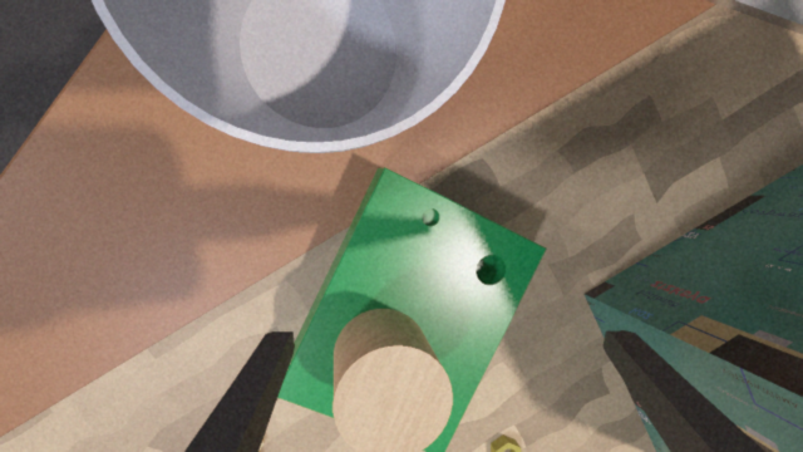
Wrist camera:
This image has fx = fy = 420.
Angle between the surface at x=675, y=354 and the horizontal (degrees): 90°
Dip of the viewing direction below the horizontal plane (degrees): 79°
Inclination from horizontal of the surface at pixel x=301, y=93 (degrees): 0°
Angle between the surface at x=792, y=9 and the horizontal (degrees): 0°
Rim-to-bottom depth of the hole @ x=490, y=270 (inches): 0.5 in
